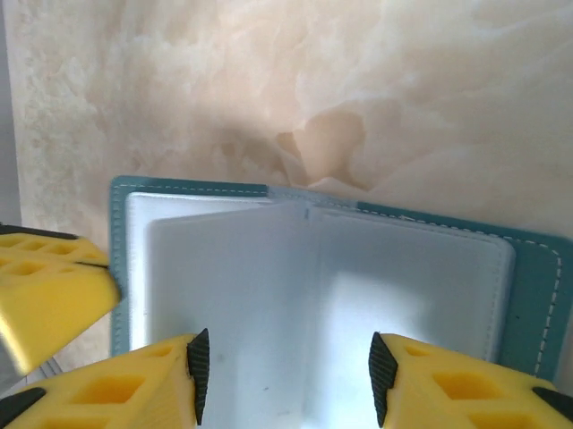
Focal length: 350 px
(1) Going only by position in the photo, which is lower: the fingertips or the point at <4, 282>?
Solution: the fingertips
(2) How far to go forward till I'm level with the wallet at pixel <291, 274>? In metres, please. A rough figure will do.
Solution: 0.04 m
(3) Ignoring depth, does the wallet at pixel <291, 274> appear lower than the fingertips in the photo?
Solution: no
